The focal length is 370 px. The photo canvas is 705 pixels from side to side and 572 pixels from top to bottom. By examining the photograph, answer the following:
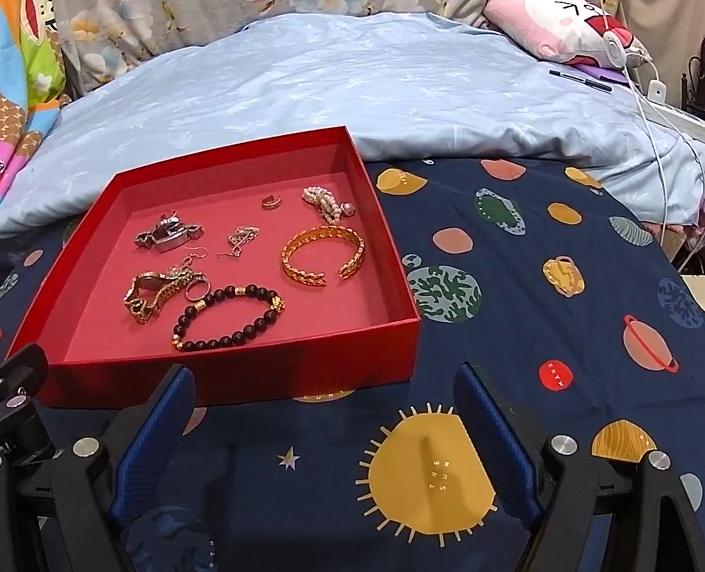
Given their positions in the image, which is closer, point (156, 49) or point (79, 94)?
point (79, 94)

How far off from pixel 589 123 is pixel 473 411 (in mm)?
469

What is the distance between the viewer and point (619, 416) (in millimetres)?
161

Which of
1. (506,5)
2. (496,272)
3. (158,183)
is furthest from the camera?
(506,5)

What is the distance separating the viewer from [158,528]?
0.450ft

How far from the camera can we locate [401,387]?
0.19m

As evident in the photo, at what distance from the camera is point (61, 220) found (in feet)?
1.17

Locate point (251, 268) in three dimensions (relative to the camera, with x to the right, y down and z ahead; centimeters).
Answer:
(-7.4, -1.3, 26.7)

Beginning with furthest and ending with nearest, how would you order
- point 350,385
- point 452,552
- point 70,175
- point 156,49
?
point 156,49
point 70,175
point 350,385
point 452,552

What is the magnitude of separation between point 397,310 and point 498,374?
0.220 ft

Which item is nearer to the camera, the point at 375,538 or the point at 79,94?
the point at 375,538

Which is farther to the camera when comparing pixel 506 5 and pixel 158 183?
pixel 506 5

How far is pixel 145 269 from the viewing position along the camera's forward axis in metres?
0.28

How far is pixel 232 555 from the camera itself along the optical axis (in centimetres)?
13.1

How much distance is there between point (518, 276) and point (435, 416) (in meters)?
0.12

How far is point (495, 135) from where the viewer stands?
1.166ft

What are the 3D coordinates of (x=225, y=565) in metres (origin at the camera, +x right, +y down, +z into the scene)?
(-0.054, 0.128, 0.128)

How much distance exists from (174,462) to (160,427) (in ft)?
0.36

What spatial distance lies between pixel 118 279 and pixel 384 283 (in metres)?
0.22

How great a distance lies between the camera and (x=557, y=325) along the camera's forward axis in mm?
211

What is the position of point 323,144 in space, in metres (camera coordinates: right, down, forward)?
(-0.027, -0.134, 0.337)

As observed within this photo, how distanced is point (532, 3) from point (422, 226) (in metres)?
0.88

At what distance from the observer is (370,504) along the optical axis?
149 millimetres
